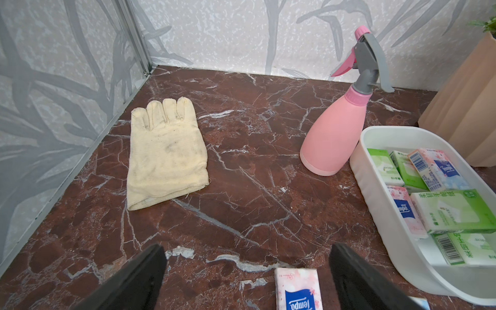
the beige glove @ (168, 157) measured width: 143mm
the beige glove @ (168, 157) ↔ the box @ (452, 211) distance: 453mm
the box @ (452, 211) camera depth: 244mm
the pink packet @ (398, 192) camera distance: 284mm
